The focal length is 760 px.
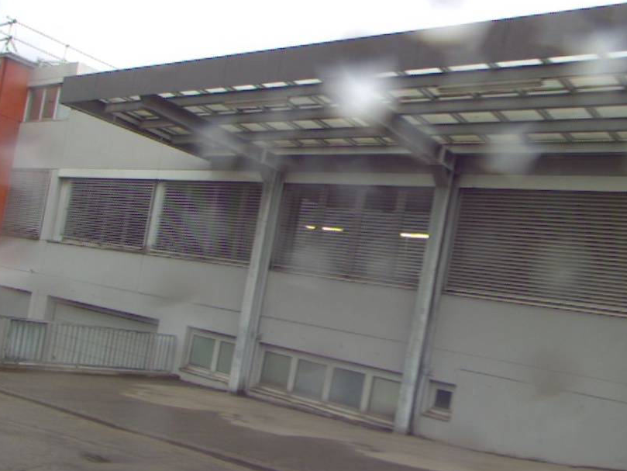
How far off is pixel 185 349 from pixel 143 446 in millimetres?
10148

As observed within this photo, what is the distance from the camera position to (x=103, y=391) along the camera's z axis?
14113 millimetres

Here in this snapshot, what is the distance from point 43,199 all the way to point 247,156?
10186mm

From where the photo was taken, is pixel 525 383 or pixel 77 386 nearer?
pixel 525 383

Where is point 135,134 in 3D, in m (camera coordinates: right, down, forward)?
(-3.88, -2.08, 17.38)

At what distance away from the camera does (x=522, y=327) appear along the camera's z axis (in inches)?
496

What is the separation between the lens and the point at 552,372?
1209cm

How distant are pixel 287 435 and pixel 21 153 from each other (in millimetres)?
17660

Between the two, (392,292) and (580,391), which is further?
(392,292)

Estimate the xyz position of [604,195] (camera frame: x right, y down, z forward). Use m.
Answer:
(4.72, -0.62, 12.32)

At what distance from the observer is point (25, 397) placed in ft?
39.3

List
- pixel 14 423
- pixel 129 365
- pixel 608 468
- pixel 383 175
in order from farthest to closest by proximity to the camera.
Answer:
1. pixel 129 365
2. pixel 383 175
3. pixel 608 468
4. pixel 14 423

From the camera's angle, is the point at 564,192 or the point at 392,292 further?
the point at 392,292

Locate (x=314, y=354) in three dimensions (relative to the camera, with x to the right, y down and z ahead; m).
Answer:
(0.02, 2.36, 15.57)

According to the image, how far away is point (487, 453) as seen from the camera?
12.4 metres

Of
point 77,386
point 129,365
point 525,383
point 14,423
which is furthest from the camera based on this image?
point 129,365

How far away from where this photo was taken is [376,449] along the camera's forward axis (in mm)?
10990

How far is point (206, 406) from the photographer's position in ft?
45.9

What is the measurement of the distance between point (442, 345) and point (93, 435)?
6.87 metres

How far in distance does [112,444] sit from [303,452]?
2597mm

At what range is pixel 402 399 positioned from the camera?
531 inches

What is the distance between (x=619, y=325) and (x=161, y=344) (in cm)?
1138

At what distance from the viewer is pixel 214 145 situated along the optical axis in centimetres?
1583
